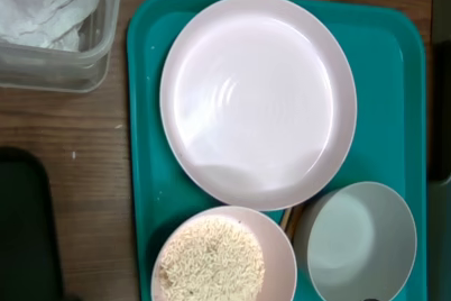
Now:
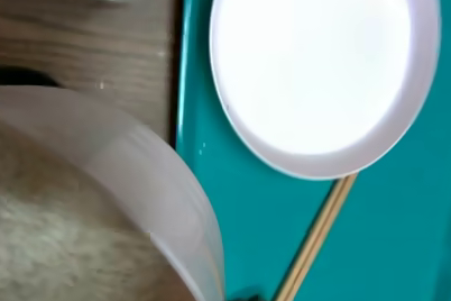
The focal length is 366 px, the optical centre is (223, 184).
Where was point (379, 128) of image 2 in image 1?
[314, 164]
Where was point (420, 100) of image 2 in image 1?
[343, 137]
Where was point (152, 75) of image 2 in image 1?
[113, 143]
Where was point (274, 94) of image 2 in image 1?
[214, 146]
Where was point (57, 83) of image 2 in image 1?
[39, 157]
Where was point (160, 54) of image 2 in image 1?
[119, 126]
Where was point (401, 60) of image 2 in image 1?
[322, 107]
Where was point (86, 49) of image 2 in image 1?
[61, 129]
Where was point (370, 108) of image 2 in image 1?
[303, 149]
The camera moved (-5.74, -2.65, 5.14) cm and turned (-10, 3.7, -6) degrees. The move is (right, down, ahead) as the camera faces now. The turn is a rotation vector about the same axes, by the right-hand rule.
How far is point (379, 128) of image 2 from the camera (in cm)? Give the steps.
Same point in image 1: (314, 164)
Lens distortion: small
Corrected for the turn = (314, 164) rotated by (10, -3.7, 6) degrees = (296, 108)
Disparity in x = 296 − 379 = -83 px
Pixels from centre = 296 − 223 = 73 px
Depth = (focal length × move right − pixels from centre × move ahead) ÷ disparity = (366 × (-5.74) − 73 × 5.14) ÷ (-83) = (-2100.84 − 375.22) ÷ (-83) = -2476.06 ÷ (-83) = 29.8 cm
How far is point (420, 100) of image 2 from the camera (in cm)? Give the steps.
Same point in image 1: (343, 137)
Lens distortion: small
Corrected for the turn = (343, 137) rotated by (10, -3.7, 6) degrees = (329, 84)
Disparity in x = 329 − 420 = -91 px
Pixels from centre = 329 − 223 = 106 px
Depth = (focal length × move right − pixels from centre × move ahead) ÷ disparity = (366 × (-5.74) − 106 × 5.14) ÷ (-91) = (-2100.84 − 544.84) ÷ (-91) = -2645.68 ÷ (-91) = 29.1 cm
